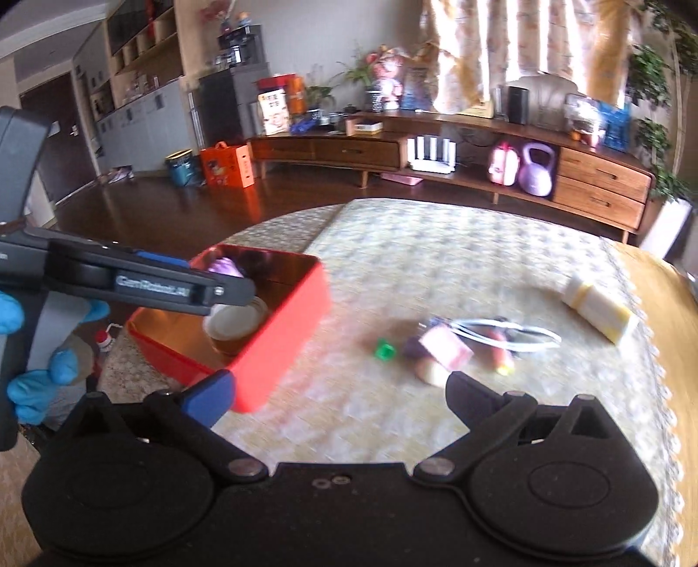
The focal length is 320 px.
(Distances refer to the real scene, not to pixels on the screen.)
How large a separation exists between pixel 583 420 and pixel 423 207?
530 millimetres

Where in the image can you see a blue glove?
(47, 371)

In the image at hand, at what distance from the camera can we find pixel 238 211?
74.28 inches

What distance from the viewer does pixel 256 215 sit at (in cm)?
180.8

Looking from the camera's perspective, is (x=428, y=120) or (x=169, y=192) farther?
(x=169, y=192)

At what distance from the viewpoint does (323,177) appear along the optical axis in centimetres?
213.0

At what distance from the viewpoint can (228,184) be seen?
2237 mm

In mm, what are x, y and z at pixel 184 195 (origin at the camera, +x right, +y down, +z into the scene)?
(-1280, -831, 2327)

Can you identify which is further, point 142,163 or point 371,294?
point 142,163

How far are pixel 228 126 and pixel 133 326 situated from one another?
2.264 m

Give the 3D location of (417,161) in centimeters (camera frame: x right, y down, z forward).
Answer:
(41.9, -76.6, 168.7)

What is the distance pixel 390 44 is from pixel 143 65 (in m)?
2.909

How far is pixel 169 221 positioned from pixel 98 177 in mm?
3442

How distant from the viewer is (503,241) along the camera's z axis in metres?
0.472

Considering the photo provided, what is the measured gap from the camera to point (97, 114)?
10.102 feet

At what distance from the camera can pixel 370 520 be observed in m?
0.043

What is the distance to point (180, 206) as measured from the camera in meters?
2.153

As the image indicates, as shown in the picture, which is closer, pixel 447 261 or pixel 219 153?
pixel 447 261
